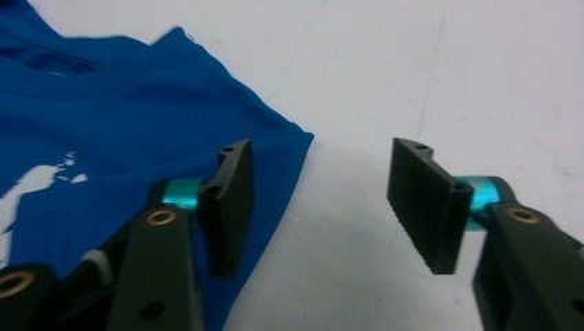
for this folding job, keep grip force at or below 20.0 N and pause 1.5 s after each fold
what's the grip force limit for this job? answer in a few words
20.0 N
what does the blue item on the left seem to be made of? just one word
fabric
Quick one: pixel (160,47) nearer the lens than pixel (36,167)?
no
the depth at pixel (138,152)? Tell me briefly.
Close to 130mm.
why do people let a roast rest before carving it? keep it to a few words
so it keeps its juices
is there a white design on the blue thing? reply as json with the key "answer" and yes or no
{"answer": "yes"}
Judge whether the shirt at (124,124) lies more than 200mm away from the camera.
no
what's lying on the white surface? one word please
shirt
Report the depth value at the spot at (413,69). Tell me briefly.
About 159mm.
